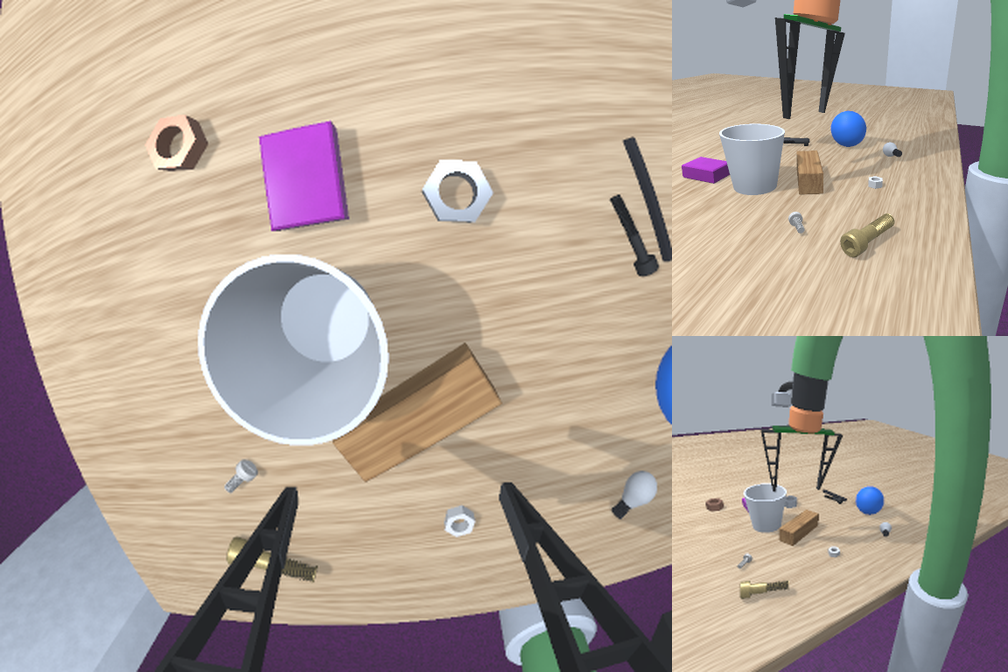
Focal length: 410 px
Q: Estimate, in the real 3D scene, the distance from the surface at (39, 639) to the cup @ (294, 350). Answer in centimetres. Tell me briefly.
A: A string stretched from the surface at (39, 639) to the cup @ (294, 350) would measure 115.6 cm.
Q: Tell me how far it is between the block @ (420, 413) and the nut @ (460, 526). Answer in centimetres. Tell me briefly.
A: The segment joining the block @ (420, 413) and the nut @ (460, 526) has a length of 11.2 cm.
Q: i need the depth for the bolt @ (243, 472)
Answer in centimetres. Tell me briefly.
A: In this image, the depth of the bolt @ (243, 472) is roughly 26.3 cm.
